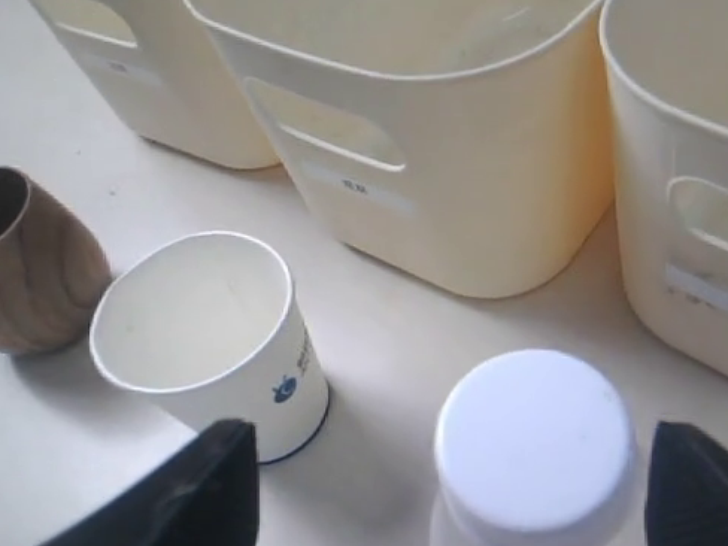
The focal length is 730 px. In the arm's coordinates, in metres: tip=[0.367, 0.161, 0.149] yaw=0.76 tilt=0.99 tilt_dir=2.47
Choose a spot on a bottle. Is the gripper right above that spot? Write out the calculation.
Bottle: at (537, 458)
Spot straight below the gripper: (475, 506)
Gap right in the picture: about 0.012 m
Gap up in the picture: about 0.008 m
Picture right, in the arm's axes = (cos(yaw), sin(yaw)) = (cos(0.76), sin(0.76)) = (0.725, 0.689)
Picture up, in the arm's axes = (-sin(yaw), cos(yaw)) = (-0.689, 0.725)
Move = gap right * picture right + gap up * picture up = 0.012 * (0.725, 0.689) + 0.008 * (-0.689, 0.725) = (0.003, 0.014) m
Goal = tip + move = (0.367, 0.161) + (0.003, 0.014) = (0.370, 0.175) m
Distance to move = sqrt(0.003^2 + 0.014^2) = 0.014 m
Lined up (within 0.02 m)? 0.014 < 0.02, so yes
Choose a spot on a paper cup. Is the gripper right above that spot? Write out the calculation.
Paper cup: at (211, 337)
Spot straight below the gripper: (475, 506)
Gap right in the picture: about -0.139 m
Gap up in the picture: about 0.124 m
Picture right, in the arm's axes = (cos(yaw), sin(yaw)) = (cos(0.76), sin(0.76)) = (0.725, 0.689)
Picture up, in the arm's axes = (-sin(yaw), cos(yaw)) = (-0.689, 0.725)
Move = gap right * picture right + gap up * picture up = -0.139 * (0.725, 0.689) + 0.124 * (-0.689, 0.725) = (-0.186, -0.006) m
Goal = tip + move = (0.367, 0.161) + (-0.186, -0.006) = (0.181, 0.155) m
Distance to move = sqrt((-0.186)^2 + (-0.006)^2) = 0.186 m
Lined up (within 0.02 m)? 0.186 >= 0.02, so no
